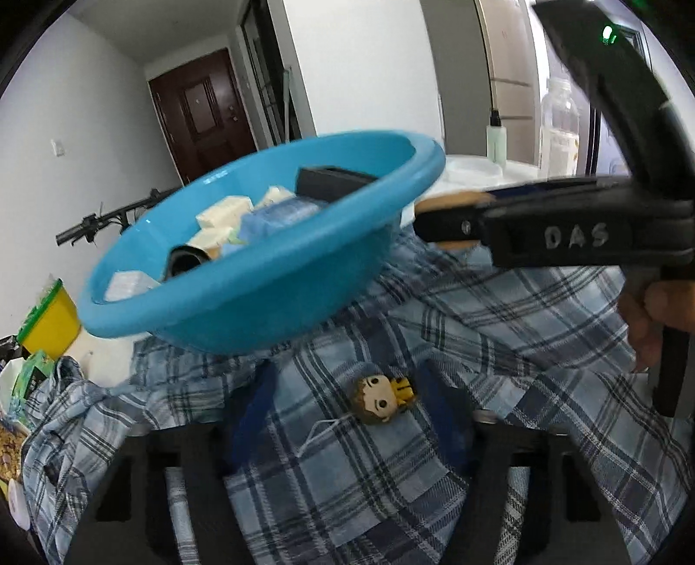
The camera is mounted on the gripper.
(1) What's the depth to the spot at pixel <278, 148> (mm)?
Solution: 328 mm
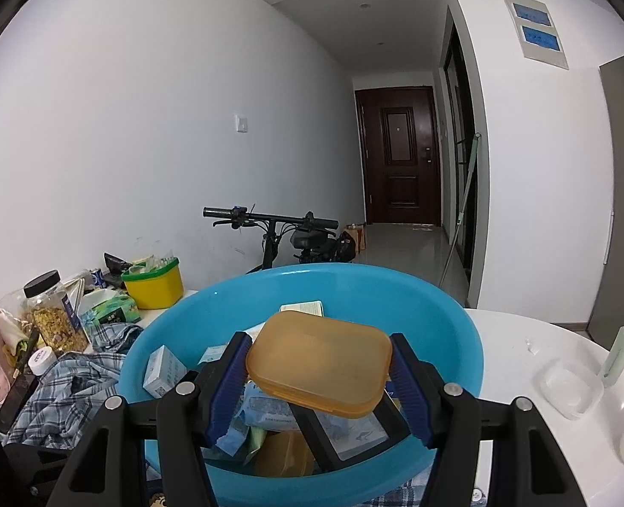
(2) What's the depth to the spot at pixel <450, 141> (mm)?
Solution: 2549 mm
